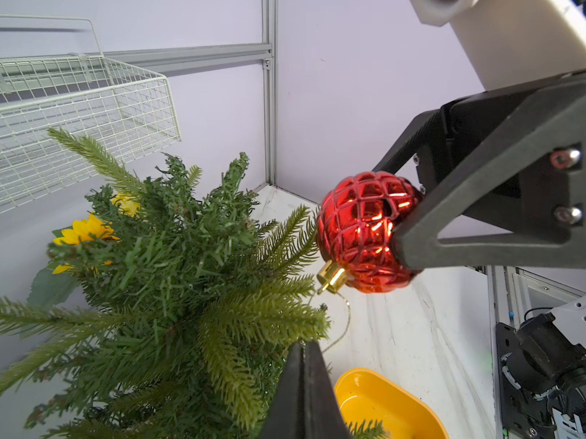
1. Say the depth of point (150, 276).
13.7 centimetres from the camera.
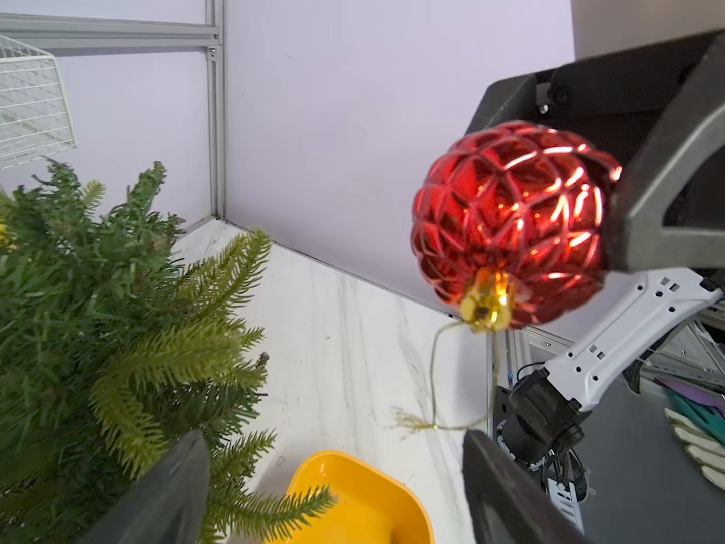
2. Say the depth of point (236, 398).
22.1 centimetres from the camera.
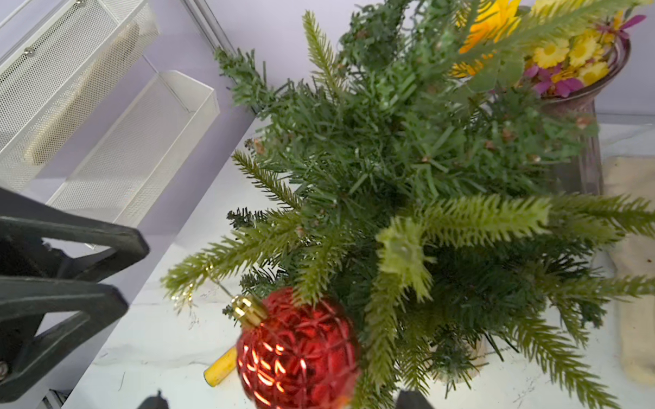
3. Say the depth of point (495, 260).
23.2 centimetres from the camera.
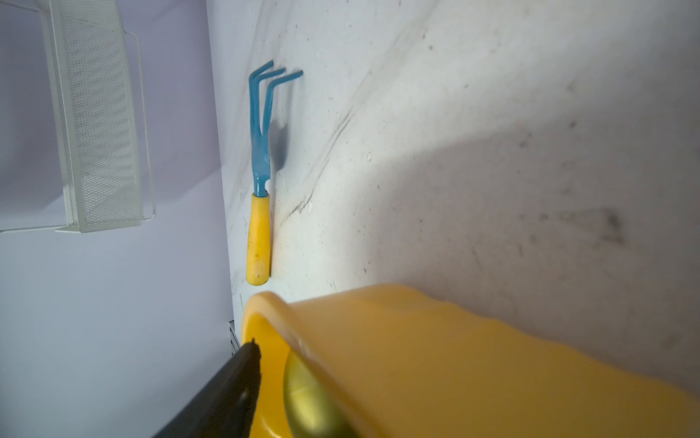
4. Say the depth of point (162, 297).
50.5 centimetres from the camera.
